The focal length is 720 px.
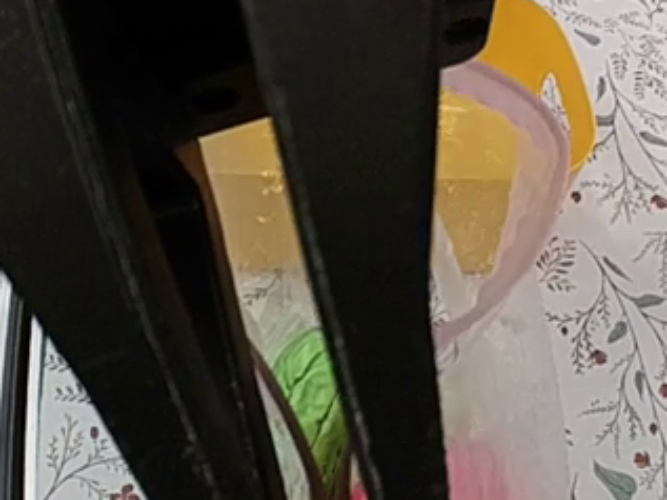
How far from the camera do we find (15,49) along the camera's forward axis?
0.05 m

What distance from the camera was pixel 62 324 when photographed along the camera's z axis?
0.182 ft

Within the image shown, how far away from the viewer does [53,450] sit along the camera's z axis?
41.0 centimetres

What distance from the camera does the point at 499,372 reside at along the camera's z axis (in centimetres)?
45.2

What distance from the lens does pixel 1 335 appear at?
17.98 inches

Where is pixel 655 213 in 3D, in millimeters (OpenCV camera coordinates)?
(259, -28, 538)

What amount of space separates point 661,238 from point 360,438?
52.8cm

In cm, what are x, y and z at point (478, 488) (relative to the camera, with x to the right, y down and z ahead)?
(8.7, 14.3, 40.9)

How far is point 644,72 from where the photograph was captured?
64.7 cm

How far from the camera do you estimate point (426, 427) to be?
0.06 meters

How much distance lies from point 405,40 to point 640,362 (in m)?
0.46

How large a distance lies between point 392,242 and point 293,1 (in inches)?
0.81

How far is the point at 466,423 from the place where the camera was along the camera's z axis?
0.43 m

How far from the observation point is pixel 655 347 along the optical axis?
0.46m

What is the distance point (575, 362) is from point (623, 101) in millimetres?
287

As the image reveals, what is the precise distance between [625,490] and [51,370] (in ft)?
1.23

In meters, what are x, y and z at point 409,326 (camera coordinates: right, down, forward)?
(0.006, 0.006, 0.058)
